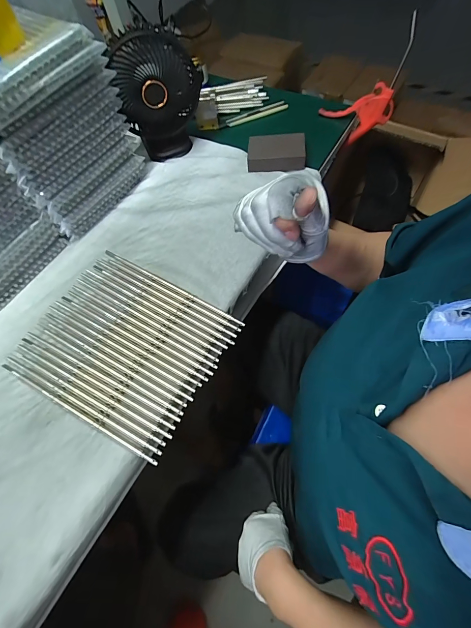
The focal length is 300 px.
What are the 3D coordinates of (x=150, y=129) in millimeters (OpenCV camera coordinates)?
(-155, -336, 536)

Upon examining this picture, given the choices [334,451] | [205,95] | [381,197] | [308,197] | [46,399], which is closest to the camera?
[308,197]

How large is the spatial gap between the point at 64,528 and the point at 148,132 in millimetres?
601

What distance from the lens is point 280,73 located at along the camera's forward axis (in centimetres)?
121.7

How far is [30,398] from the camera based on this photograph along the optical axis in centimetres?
38.9

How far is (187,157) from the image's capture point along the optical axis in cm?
54.8

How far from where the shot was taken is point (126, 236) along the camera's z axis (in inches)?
19.60

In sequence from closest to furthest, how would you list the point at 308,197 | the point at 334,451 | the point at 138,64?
the point at 308,197
the point at 334,451
the point at 138,64

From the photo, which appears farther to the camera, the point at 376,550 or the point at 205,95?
the point at 205,95

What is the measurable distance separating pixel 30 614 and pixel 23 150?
514mm

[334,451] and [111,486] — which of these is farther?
[111,486]

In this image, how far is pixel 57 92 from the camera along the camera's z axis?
0.380m

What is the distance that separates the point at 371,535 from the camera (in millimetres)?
212

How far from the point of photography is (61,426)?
370mm

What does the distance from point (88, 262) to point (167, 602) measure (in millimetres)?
925

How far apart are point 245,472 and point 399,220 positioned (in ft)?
2.075

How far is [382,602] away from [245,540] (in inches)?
8.90

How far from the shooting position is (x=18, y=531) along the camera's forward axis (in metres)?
0.324

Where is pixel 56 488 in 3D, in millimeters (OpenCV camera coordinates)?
(-202, 197, 339)

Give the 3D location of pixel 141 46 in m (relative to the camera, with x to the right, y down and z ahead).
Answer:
(-0.134, -0.382, 0.419)

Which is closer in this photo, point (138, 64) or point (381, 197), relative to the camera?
point (138, 64)

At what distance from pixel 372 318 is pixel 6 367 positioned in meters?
0.467

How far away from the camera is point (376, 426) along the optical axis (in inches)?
8.67
